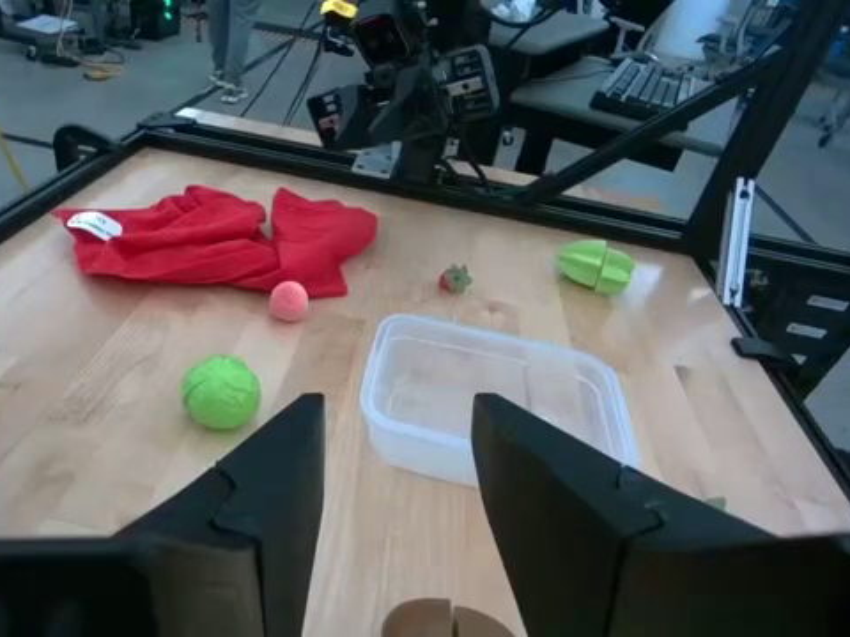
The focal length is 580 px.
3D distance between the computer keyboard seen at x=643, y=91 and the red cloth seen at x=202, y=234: 84.6 centimeters.
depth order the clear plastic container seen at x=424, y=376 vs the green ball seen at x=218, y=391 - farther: The clear plastic container.
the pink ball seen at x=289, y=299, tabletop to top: 2.5 centimeters.
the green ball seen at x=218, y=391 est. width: 4.9 centimeters.
